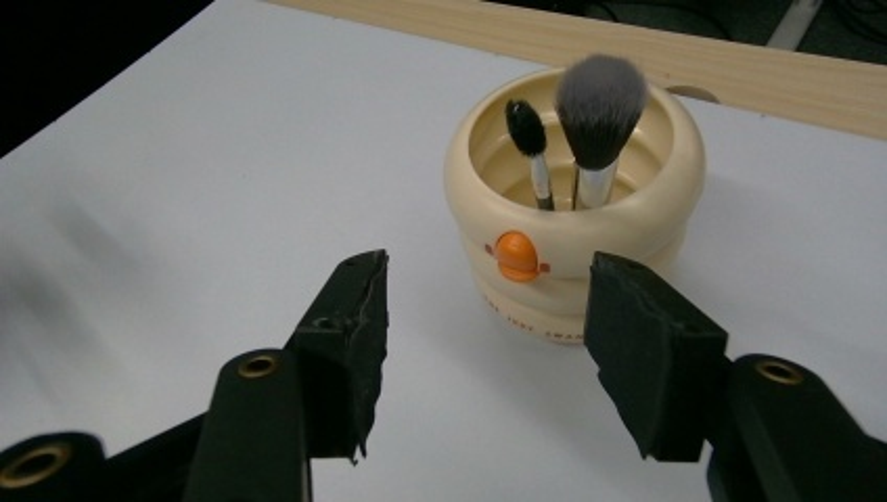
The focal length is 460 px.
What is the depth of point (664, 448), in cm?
7.4
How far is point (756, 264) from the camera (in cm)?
23.1
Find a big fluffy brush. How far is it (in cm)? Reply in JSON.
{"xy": [599, 99], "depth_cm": 11.3}
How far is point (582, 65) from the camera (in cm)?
11.6
